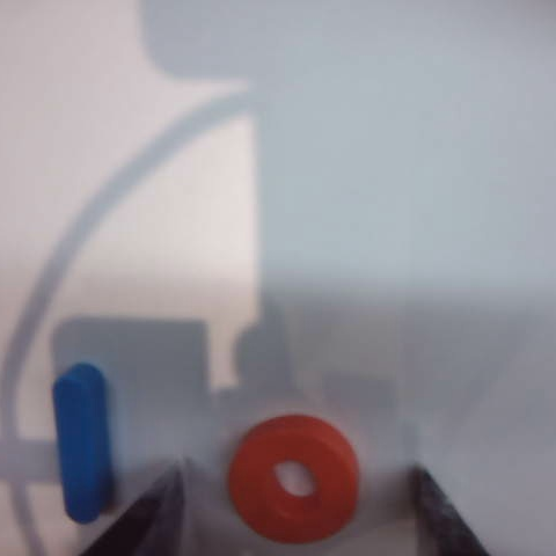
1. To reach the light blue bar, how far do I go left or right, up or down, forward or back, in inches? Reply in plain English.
1.6 inches to the left, 0.1 inches up and 0.2 inches forward.
